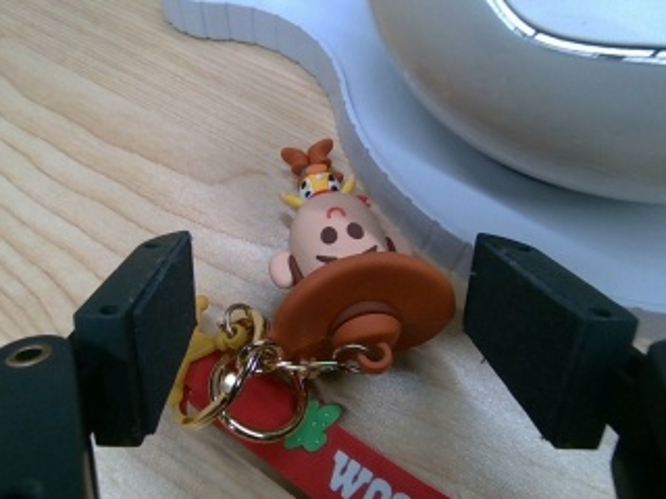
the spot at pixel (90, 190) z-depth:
14.0 centimetres
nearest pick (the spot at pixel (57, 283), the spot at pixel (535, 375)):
the spot at pixel (535, 375)
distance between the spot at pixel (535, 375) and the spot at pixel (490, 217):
5.6 centimetres
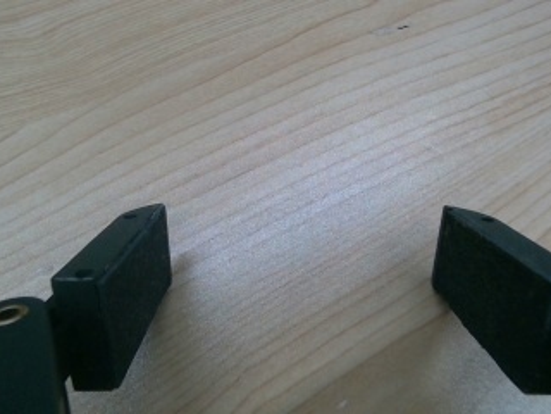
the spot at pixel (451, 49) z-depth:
16.6 centimetres
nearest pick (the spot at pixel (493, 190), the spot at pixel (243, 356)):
the spot at pixel (243, 356)
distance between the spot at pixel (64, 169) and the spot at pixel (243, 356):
8.4 centimetres
